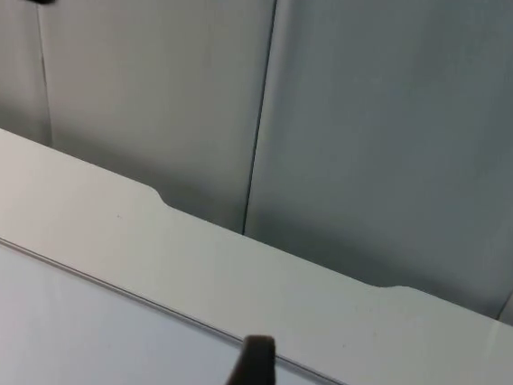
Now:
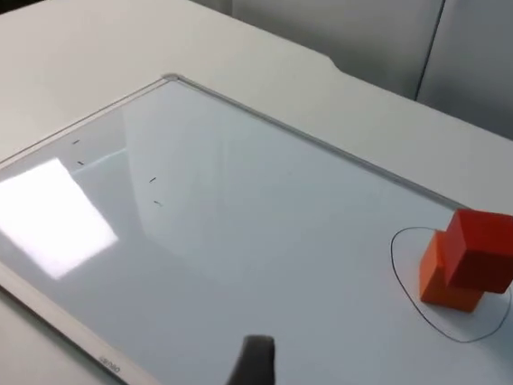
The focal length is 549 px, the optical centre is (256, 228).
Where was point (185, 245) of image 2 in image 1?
out of view
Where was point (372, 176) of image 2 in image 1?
[200, 333]
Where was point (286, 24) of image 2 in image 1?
[112, 153]
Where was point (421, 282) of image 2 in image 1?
out of view
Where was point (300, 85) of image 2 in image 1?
[125, 226]
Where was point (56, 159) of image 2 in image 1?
out of view
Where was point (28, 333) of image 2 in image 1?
out of view
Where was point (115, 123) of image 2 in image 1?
out of view
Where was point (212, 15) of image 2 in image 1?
[30, 148]
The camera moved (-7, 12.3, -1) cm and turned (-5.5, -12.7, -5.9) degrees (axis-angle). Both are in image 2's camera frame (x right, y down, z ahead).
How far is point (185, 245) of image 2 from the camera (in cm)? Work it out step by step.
In image 1: out of view, so can't triangulate
Depth ≈ 55.7 cm
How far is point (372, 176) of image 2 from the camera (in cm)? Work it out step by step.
In image 1: (200, 333)
Lens distortion: small
With the camera's turn undone = (200, 333) rotated by (5.5, 12.7, 5.9) degrees = (314, 279)
Parallax in y = 279 − 176 = 103 px
Pixels from centre = 279 − 228 = 51 px
Depth = (focal length × move down − pixels from centre × move ahead) / parallax = (549 × 12.3 − 51 × (-1)) / 103 = (6752.7 − (-51)) / 103 = 6803.7 / 103 = 66.1 cm
